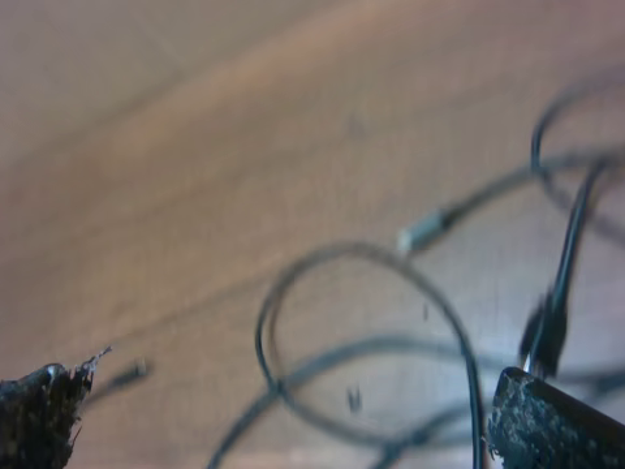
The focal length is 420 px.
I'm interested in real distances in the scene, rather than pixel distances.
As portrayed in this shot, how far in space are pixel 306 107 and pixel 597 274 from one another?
0.776ft

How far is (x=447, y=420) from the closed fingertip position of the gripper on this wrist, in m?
0.148

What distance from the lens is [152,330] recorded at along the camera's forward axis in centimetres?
31.9

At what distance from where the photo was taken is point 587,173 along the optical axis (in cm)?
23.4

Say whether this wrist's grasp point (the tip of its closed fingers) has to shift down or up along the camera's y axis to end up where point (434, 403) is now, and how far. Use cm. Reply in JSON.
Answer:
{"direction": "down", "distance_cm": 5.1}

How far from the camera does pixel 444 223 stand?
0.256m

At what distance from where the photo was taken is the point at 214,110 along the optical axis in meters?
0.407

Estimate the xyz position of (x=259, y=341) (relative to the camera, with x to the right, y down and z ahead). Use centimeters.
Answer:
(-3.5, 7.0, 27.5)

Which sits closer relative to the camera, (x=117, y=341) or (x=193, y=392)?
(x=193, y=392)

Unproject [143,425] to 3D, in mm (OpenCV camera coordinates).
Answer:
(-116, 132, 285)

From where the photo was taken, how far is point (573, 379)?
0.198 metres

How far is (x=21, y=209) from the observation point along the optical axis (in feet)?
1.626

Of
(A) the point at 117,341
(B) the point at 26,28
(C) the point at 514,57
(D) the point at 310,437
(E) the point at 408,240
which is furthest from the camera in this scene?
(B) the point at 26,28

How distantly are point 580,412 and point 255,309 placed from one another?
23.1cm

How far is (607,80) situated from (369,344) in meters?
0.207

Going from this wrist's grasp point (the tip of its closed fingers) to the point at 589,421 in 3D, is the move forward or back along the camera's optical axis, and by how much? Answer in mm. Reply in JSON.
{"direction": "back", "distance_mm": 24}

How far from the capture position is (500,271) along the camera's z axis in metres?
0.231

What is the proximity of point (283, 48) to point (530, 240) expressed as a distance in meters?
0.288

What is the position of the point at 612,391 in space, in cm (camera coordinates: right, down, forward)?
(13.0, 6.8, 19.0)

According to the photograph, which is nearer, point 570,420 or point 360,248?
point 570,420

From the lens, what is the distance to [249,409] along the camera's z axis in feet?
0.845

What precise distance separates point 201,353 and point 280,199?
125mm

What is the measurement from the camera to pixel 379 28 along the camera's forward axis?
0.356 m

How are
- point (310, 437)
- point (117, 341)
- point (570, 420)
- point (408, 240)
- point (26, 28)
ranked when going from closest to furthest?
point (570, 420)
point (310, 437)
point (408, 240)
point (117, 341)
point (26, 28)

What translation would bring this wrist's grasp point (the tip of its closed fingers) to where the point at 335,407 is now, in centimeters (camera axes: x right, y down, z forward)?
(1.8, 6.2, 14.2)

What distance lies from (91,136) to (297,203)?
33.0 centimetres

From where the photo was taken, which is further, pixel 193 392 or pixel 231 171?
pixel 231 171
